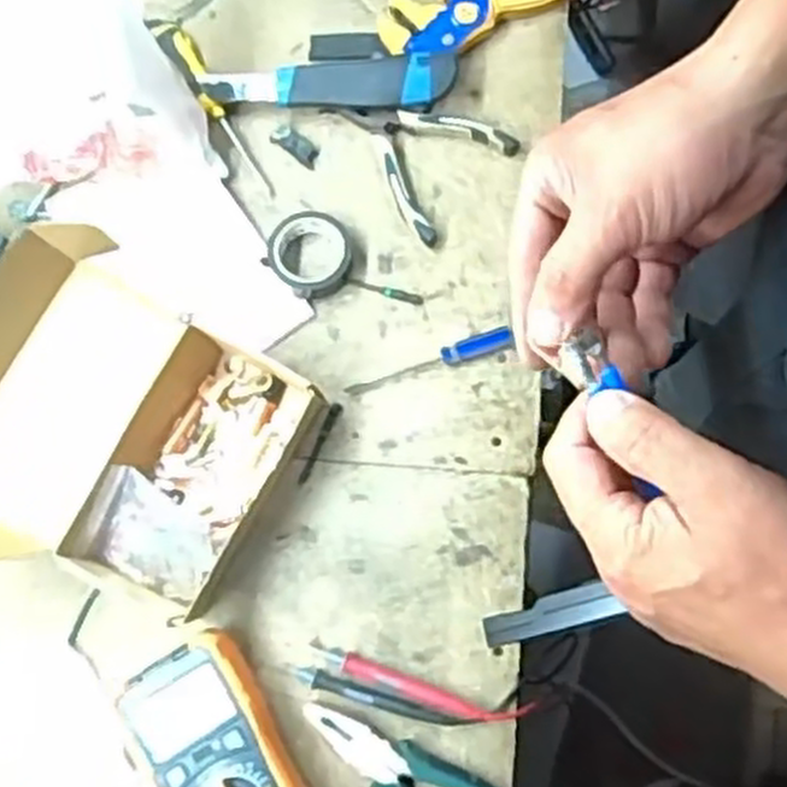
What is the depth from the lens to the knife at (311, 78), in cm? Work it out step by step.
Edges: (200, 88), (455, 80)
Actual span across the view ≈ 19.4 cm
Apparent span = √((455 - 200)² + (88 - 80)²) = 255 px
Focal length ≈ 960 px
Distance = focal length · actual span / apparent span = 960 · 19.4 / 255 = 73.0 cm
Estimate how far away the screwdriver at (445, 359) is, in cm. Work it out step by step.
Edges: (346, 389), (513, 338)
Actual span across the view ≈ 12.7 cm
Apparent span = √((513 - 346)² + (389 - 338)²) = 175 px
Distance = focal length · actual span / apparent span = 960 · 12.7 / 175 = 69.7 cm
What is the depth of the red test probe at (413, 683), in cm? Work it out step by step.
Edges: (313, 654), (489, 715)
Actual span across the view ≈ 12.6 cm
Apparent span = √((489 - 313)² + (715 - 654)²) = 186 px
Distance = focal length · actual span / apparent span = 960 · 12.6 / 186 = 65.0 cm
